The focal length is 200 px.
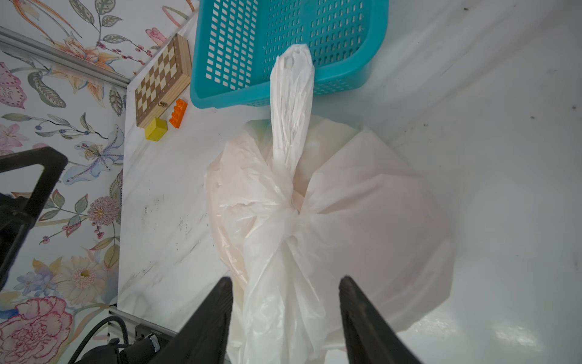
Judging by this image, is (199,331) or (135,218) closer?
(199,331)

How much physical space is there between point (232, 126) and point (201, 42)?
0.14 meters

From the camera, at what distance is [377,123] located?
0.25 metres

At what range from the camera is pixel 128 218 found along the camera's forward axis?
631mm

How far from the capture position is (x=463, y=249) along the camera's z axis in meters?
0.19

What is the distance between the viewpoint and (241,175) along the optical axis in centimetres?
17.6

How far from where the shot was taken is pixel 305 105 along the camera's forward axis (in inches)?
6.76

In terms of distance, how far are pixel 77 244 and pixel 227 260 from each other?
2.393ft

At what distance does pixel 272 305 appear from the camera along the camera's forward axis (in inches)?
4.93

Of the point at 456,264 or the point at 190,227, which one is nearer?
the point at 456,264

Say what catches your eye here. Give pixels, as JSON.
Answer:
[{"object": "knot", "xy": [291, 217]}]

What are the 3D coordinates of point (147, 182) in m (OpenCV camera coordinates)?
(-0.387, 0.027, 0.580)

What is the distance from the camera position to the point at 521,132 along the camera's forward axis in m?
0.18

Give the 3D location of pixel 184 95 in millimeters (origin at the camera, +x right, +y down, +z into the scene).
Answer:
(-250, -180, 513)

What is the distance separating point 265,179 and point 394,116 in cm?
17.5

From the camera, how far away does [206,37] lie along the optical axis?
1.006 feet

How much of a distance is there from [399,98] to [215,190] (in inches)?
8.89

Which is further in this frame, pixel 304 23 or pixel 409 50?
pixel 304 23
